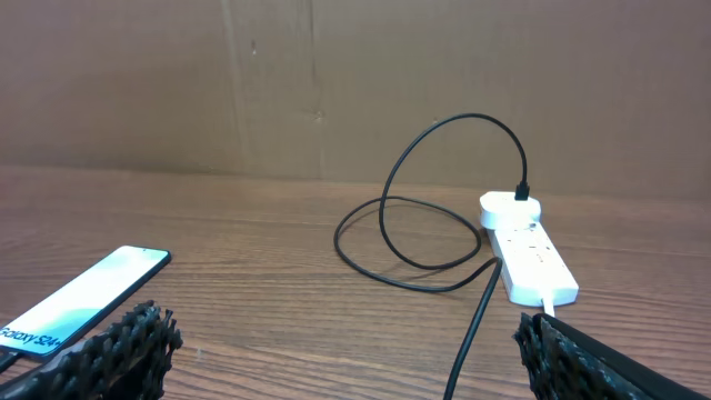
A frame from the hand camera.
remaining stroke from the fingertips to the phone (centimeters): 18.5
the phone L-R distance from jaws (centimeters; use signs: + is left): 27.9
